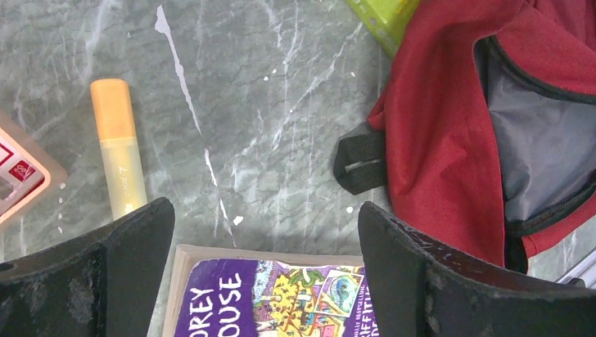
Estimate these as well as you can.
[request] What depth does the camera see the surface at (375, 69) at, in cm? Return JSON.
[reply] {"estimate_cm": 35.8}
[request] Of the surface at (395, 7) and the surface at (2, 258), which is a longer way from the camera? Return JSON.
[reply] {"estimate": "surface at (395, 7)"}
[request] Tell me the distance from the camera to the surface at (35, 307). (in cm) Return JSON.
[reply] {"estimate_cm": 6.2}
[request] Could you estimate how far the surface at (56, 77) is from the camera, in cm? Return JSON.
[reply] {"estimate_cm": 22.6}
[request] depth from camera for the surface at (341, 26)
(in cm) Return JSON.
[reply] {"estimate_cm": 33.9}
